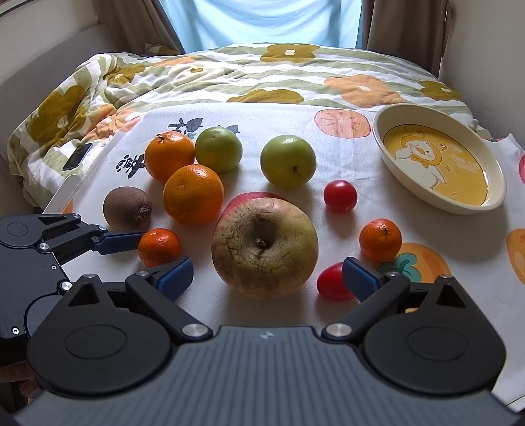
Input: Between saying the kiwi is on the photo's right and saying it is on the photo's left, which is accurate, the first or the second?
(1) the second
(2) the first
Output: 1
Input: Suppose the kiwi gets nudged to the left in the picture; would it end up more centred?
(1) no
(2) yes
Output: 1
